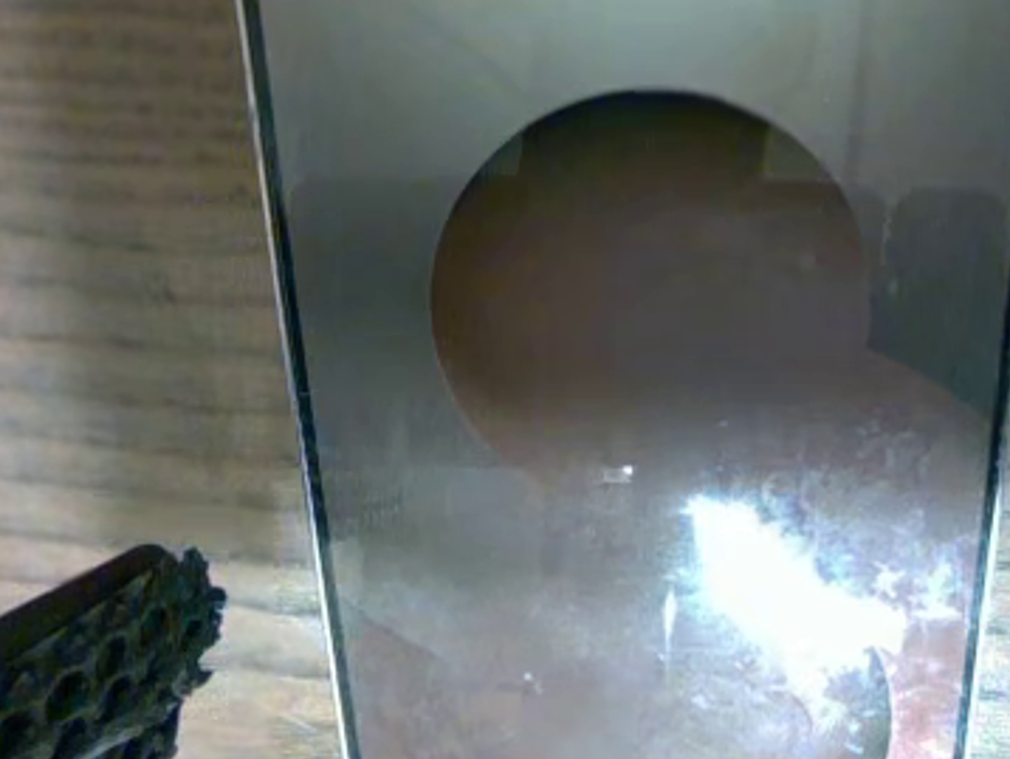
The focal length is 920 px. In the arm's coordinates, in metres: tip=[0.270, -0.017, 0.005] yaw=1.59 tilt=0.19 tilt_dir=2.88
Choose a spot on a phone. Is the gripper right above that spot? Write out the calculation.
Phone: at (636, 196)
Spot straight below the gripper: (630, 564)
Offset right in the image ≈ 0.000 m
Offset up in the image ≈ 0.042 m
Image right, in the arm's axes = (cos(yaw), sin(yaw)) = (cos(1.59), sin(1.59)) = (-0.019, 1.000)
Image up, in the arm's axes = (-sin(yaw), cos(yaw)) = (-1.000, -0.019)
Move = offset right * image right + offset up * image up = 0.000 * (-0.019, 1.000) + 0.042 * (-1.000, -0.019) = (-0.042, -0.001) m
Target = tip + move = (0.270, -0.017) + (-0.042, -0.001) = (0.228, -0.018) m
Length of the move = sqrt((-0.042)^2 + (-0.001)^2) = 0.042 m
Lined up (within 0.02 m)? 0.042 >= 0.02, so no
